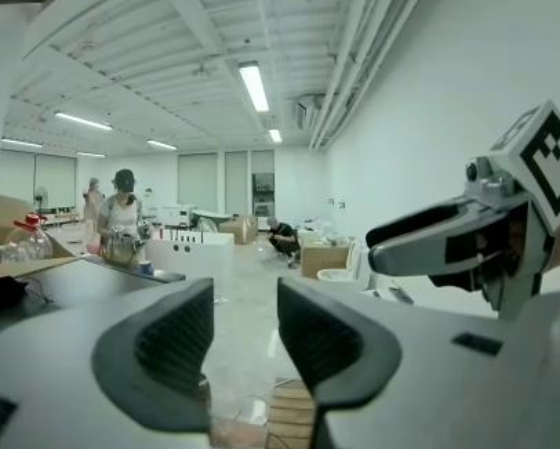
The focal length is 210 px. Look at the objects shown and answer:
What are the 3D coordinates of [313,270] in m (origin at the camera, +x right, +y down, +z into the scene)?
(0.458, 0.618, 2.895)

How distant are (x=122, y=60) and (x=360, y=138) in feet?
10.607

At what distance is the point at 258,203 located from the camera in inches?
204.60

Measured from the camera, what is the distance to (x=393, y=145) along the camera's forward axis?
1.802 m

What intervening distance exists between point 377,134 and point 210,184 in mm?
4084

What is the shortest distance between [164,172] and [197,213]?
4.706 ft

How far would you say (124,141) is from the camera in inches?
160.76

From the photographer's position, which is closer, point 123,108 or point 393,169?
point 393,169

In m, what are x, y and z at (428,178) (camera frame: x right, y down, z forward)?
(1.060, -0.274, 1.342)

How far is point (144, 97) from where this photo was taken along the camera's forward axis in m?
2.388

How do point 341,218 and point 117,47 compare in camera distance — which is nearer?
point 117,47

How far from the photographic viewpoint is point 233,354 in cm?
171.8

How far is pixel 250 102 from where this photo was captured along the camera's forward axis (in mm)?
2694

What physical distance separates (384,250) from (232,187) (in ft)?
17.010

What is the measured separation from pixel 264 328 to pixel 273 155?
13.205 ft

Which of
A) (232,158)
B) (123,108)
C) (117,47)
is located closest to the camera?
(117,47)

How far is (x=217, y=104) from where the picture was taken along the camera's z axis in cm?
300.0

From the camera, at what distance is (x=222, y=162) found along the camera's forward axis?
16.102 ft

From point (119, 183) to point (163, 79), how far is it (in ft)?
5.407

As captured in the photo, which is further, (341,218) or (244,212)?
(244,212)

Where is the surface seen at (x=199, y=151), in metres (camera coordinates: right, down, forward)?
(-2.066, -1.851, 4.852)

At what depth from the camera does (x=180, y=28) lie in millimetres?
1184

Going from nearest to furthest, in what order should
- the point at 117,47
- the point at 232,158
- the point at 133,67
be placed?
the point at 117,47 → the point at 133,67 → the point at 232,158
